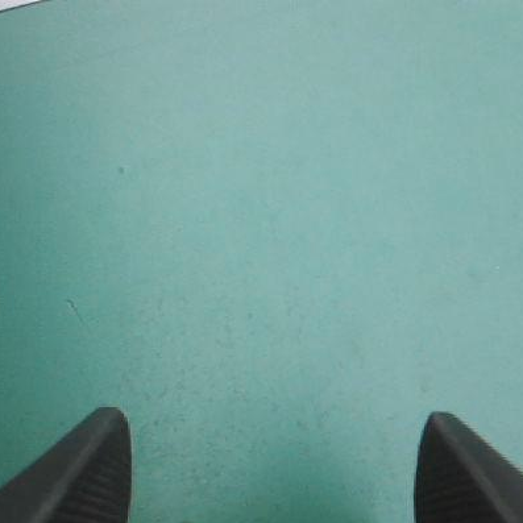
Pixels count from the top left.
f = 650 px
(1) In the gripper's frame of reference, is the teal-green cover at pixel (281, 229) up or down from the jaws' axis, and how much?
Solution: down: 3.4 cm
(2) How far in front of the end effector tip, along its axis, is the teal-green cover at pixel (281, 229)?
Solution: 27.6 cm
